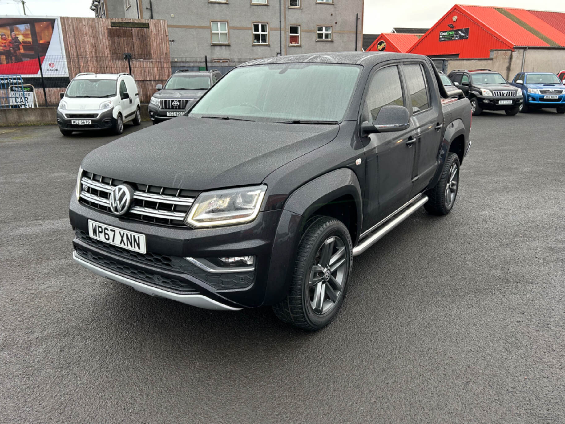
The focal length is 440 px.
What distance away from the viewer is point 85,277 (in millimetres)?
3956

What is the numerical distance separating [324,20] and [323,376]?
1424 inches

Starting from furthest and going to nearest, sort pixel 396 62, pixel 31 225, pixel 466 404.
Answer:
pixel 31 225, pixel 396 62, pixel 466 404

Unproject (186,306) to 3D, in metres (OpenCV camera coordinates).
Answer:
(-0.75, 0.74, 3.49)

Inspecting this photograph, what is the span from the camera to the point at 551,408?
239 cm

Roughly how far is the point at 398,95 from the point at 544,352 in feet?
7.87

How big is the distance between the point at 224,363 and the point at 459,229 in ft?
11.5

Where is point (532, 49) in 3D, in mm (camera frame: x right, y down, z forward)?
(18500, -12008, 32991)

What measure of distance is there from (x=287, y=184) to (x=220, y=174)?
0.39 meters

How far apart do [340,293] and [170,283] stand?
4.16ft

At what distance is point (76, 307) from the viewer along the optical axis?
3.43 metres

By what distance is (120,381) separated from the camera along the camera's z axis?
2.62m

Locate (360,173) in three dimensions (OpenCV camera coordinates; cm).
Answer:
(57, -28, 327)

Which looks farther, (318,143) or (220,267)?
(318,143)

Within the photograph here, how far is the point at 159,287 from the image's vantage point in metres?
2.66

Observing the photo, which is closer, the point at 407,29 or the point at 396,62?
the point at 396,62

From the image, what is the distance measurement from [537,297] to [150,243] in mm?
3039

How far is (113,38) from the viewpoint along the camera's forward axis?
27670 mm

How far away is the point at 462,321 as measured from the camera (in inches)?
128

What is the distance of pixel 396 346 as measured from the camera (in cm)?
295

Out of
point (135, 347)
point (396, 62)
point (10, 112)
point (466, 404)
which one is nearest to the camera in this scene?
point (466, 404)

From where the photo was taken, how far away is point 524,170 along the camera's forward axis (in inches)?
331
